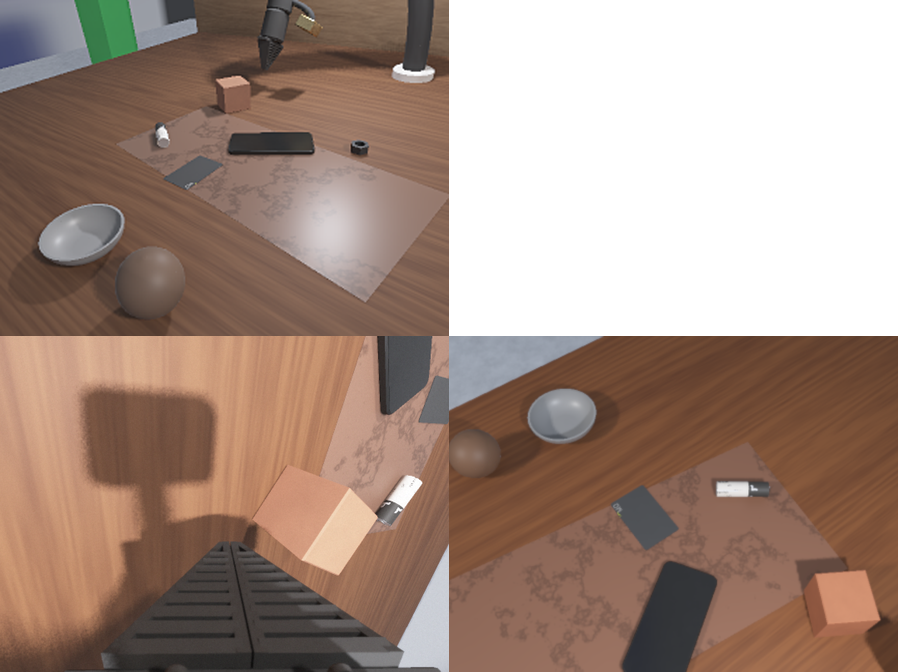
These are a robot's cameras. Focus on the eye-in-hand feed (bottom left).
### How much should the hand move in the plane perpendicular to the gripper's axis to point right at the phone?
Right by 0.164 meters / up by 0.132 meters.

### How much should the hand move in the plane perpendicular to the gripper's axis to point right at the card?
Right by 0.287 meters / up by 0.079 meters.

### On which side, left or right, of the fingers is the block?
Right.

### Tell me whether the battery is left or right of the end effector.
Right.

### Measured only along the gripper's pointing direction, how far away from the fingertips is the battery?
~0.160 meters.

### What is the projected distance from the fingertips to the card along the approach direction?
~0.193 meters.

